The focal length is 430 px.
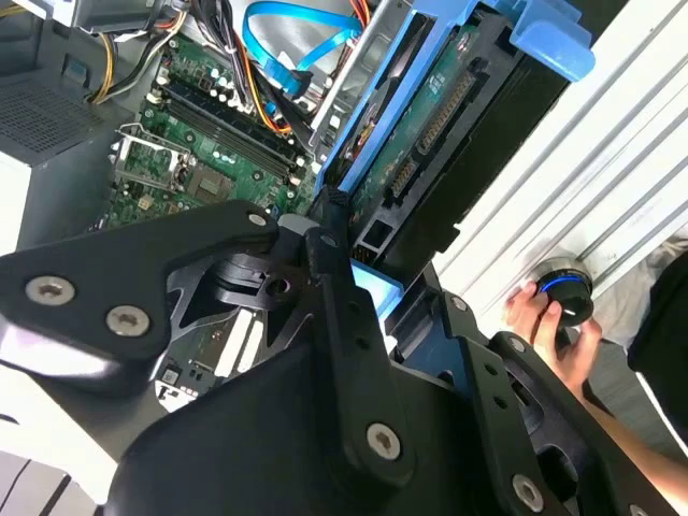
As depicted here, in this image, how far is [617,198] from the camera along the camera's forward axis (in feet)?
1.445

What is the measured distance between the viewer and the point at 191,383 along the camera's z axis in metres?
0.398

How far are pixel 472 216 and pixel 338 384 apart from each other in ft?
1.395

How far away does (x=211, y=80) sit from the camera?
15.20 inches

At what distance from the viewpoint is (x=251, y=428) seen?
0.210 feet

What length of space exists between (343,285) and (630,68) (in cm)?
41.9

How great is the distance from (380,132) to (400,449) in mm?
104

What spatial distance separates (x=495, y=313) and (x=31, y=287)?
52.8 cm

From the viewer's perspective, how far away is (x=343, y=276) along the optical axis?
0.345 feet

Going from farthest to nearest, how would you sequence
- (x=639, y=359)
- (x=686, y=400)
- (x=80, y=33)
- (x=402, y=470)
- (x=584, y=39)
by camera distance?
(x=639, y=359) → (x=686, y=400) → (x=80, y=33) → (x=584, y=39) → (x=402, y=470)

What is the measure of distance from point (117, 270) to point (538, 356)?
0.350 feet

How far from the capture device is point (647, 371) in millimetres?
738

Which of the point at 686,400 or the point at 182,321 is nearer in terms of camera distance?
the point at 182,321

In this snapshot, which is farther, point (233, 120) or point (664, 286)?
point (664, 286)

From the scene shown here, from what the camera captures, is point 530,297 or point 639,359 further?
point 639,359

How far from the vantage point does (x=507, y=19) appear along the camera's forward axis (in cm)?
10.2

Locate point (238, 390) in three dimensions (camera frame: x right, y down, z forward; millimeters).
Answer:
(-17, 22, 69)

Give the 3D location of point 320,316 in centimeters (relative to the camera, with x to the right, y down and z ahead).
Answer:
(-0.4, 1.2, 8.6)

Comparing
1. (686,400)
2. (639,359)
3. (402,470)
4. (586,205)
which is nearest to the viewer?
(402,470)

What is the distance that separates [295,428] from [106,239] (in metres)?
0.049

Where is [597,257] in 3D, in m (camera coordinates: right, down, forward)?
(0.288, 0.002, 0.478)

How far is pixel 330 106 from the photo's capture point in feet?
0.888

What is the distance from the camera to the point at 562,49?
94mm
